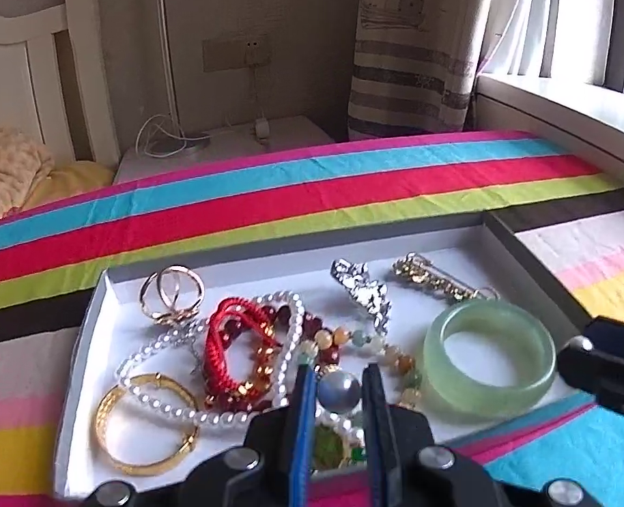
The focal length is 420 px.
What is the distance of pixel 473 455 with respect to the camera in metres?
0.178

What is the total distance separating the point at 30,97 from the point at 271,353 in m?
1.051

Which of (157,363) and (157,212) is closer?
(157,363)

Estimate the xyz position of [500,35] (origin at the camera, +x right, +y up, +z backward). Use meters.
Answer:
(0.330, 0.399, -0.631)

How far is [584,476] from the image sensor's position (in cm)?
15.6

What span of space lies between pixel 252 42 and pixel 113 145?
0.450 meters

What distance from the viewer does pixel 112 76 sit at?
3.069ft

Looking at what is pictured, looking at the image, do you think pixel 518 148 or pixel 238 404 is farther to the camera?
pixel 518 148

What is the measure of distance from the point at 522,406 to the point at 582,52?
906 mm

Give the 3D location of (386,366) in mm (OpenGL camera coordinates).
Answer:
(41, -63, -227)

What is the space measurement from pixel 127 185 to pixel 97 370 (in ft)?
0.992

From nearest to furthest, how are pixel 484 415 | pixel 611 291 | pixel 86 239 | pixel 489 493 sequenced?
pixel 489 493
pixel 484 415
pixel 611 291
pixel 86 239

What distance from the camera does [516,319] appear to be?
0.226 meters

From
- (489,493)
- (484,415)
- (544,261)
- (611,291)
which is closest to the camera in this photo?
(489,493)

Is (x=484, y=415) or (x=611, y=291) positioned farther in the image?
(x=611, y=291)

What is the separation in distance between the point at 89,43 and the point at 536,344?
1087 millimetres

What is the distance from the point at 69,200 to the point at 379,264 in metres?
0.379

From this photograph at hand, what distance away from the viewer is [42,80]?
85.0cm

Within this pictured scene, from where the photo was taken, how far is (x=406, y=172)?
453 millimetres

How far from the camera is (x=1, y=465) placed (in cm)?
17.1

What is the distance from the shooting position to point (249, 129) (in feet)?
3.492

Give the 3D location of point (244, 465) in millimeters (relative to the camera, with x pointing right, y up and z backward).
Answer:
(-14, -40, -73)

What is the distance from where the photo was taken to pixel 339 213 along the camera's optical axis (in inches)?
14.97
